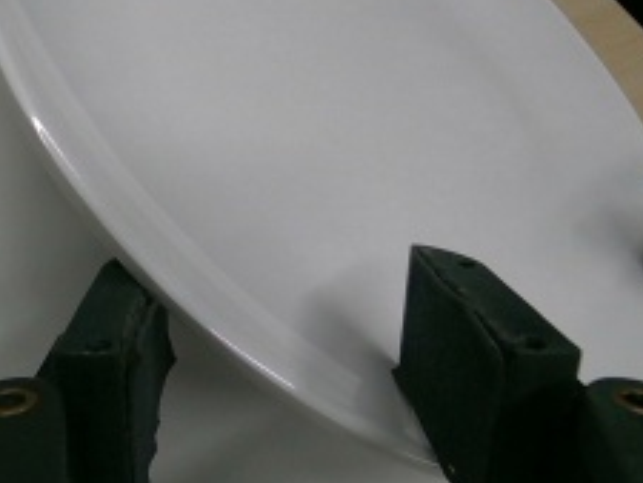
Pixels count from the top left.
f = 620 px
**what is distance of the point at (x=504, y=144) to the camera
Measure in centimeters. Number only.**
19.1

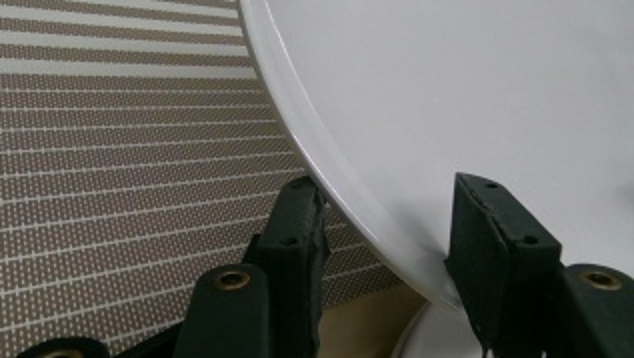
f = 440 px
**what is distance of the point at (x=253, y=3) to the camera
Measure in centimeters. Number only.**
9.2

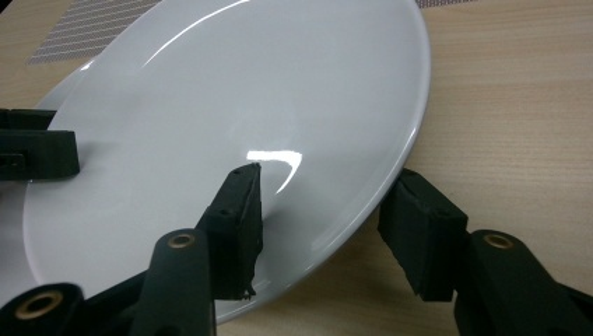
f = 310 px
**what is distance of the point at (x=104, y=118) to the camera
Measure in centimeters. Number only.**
17.9

